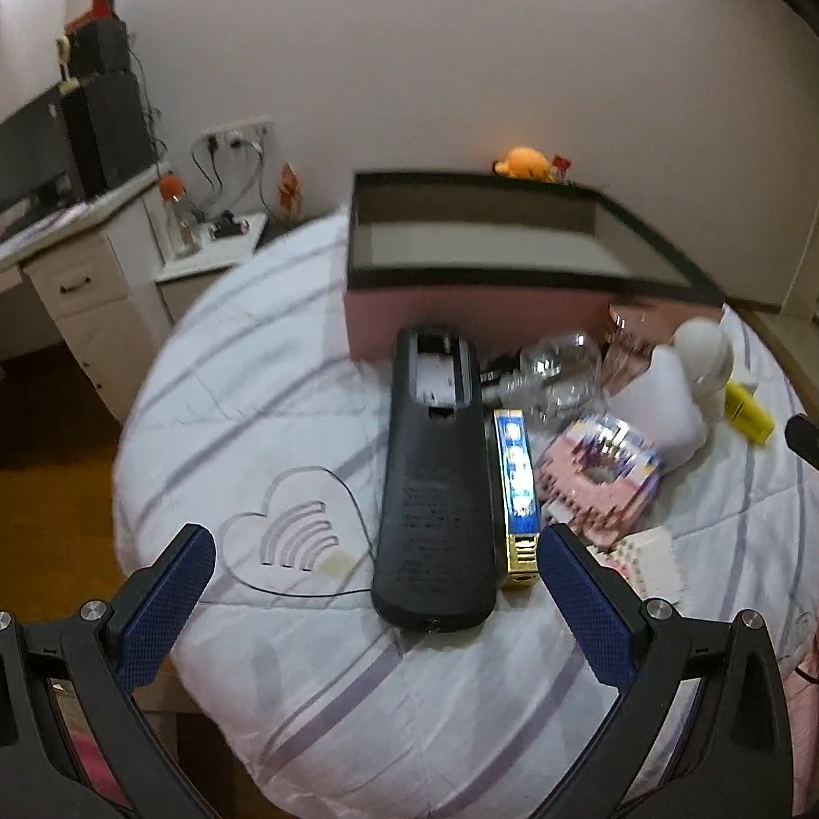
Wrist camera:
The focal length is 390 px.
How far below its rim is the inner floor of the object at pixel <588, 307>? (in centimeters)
5 cm
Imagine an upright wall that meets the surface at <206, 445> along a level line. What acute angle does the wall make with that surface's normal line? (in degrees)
0 degrees
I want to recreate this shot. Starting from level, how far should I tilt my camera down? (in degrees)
48 degrees
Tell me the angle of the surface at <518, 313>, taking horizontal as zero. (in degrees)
87 degrees
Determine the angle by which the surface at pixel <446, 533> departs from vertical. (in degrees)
85 degrees
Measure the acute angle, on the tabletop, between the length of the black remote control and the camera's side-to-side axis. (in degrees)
90 degrees
